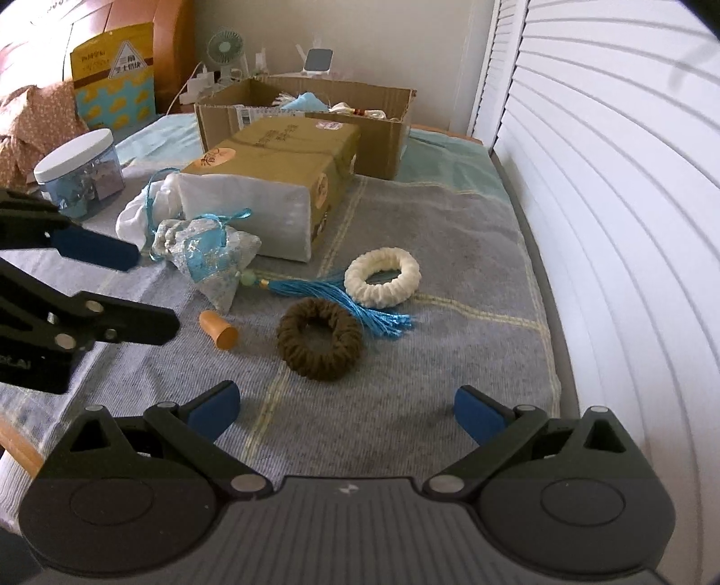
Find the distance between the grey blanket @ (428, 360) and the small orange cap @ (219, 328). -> Best guess: 10.9 cm.
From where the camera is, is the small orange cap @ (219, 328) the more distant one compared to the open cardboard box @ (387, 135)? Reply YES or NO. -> NO
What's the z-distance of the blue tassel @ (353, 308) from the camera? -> It's roughly 18.8 cm from the lens.
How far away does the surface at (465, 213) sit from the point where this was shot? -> I'd say 26.3 cm.
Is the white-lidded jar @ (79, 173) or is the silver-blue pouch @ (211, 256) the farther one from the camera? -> The white-lidded jar is further away.
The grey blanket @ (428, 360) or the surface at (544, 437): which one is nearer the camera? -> The surface at (544, 437).
